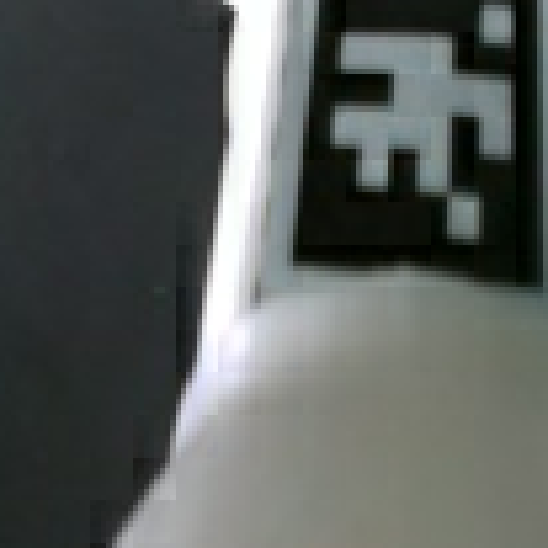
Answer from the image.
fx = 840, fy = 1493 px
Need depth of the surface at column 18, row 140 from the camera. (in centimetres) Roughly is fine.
26 cm

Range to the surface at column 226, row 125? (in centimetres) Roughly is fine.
25 cm

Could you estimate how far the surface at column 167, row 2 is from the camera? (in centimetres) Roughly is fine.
23 cm

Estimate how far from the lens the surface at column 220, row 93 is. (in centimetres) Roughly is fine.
24 cm

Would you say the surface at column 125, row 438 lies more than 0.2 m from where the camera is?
yes

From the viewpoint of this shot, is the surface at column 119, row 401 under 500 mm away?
yes

